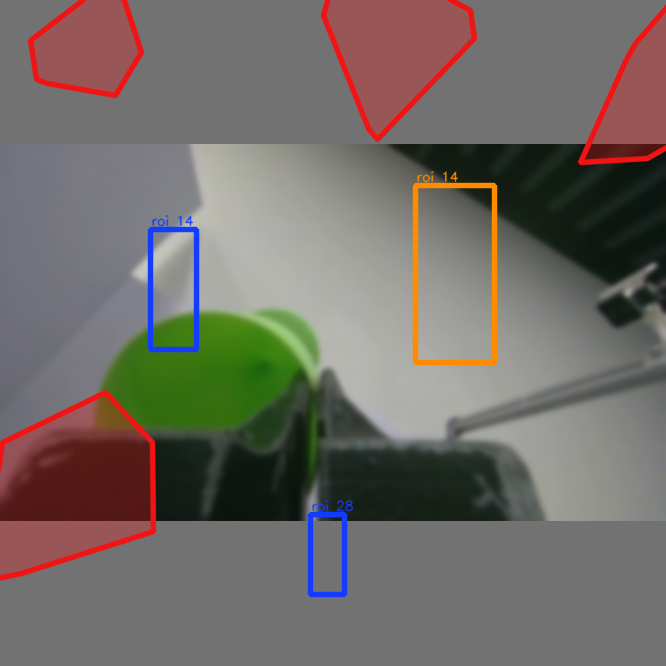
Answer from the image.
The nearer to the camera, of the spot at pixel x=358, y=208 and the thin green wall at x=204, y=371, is the thin green wall at x=204, y=371.
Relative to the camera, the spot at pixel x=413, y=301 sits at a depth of 1.26 meters.
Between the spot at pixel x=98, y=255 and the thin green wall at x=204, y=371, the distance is 0.85 meters.
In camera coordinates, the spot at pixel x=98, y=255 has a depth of 0.82 meters.
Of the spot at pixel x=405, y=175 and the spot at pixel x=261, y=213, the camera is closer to the spot at pixel x=261, y=213.
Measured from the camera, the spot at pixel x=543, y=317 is 1.43 meters away.
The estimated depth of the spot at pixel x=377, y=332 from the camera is 1.17 meters.
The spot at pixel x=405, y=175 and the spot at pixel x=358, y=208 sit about 0.36 meters from each other.
